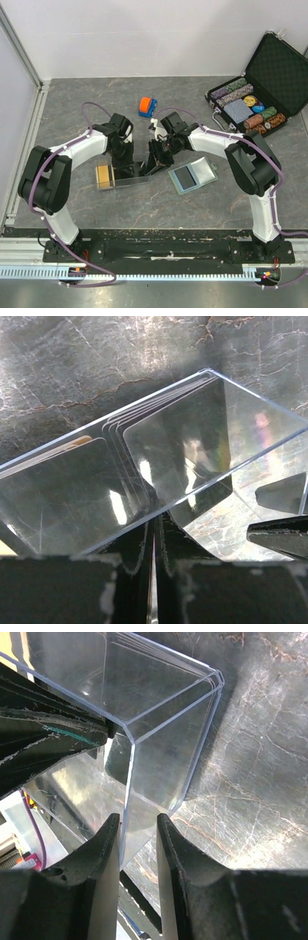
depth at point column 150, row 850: 24.6 cm
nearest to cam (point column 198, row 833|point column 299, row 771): Point column 299, row 771
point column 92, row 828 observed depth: 33.3 cm
